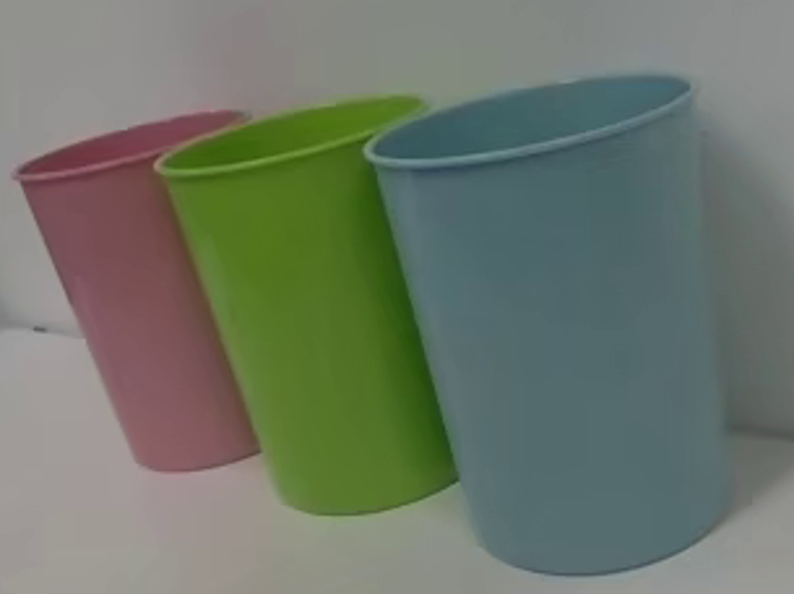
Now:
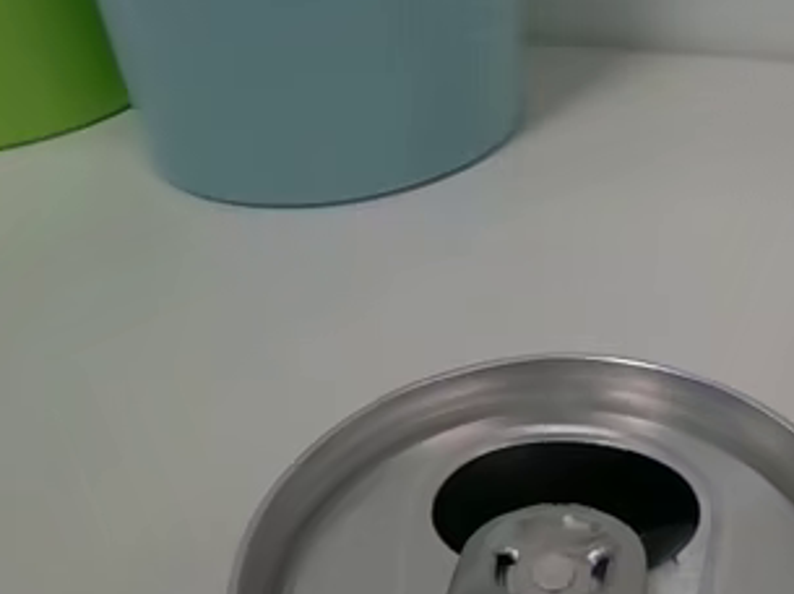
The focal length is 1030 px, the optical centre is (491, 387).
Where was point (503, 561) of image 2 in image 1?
out of view
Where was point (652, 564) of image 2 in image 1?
out of view
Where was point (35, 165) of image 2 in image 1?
[396, 525]
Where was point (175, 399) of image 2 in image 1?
out of view
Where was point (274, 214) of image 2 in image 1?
[552, 579]
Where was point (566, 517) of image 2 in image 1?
out of view
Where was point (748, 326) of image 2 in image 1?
out of view
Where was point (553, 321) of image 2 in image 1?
out of view
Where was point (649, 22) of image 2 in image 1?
out of view
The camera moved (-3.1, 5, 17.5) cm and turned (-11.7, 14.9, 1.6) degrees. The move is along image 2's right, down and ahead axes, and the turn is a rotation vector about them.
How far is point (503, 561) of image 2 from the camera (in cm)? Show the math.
Match in image 1: out of view, so can't triangulate
Depth by eye ≈ 8.6 cm
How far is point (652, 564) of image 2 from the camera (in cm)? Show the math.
Match in image 1: out of view, so can't triangulate
Depth by eye ≈ 8.6 cm
